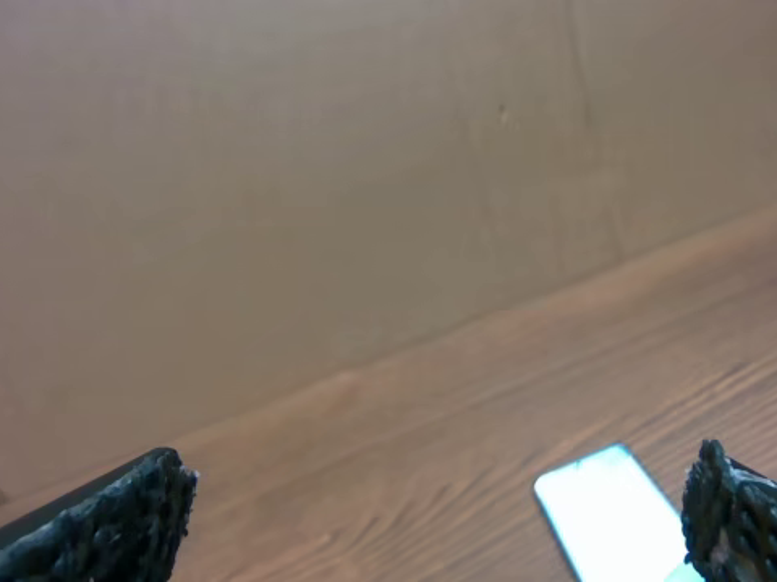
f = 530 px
Operator: Align with the phone seen at (x=611, y=514): left or right?
Robot: Right, no doubt.
Operator: Moving forward 100 mm along where it's aimed, does the hand stay short of the phone seen at (x=611, y=514)? True or false?
Robot: true
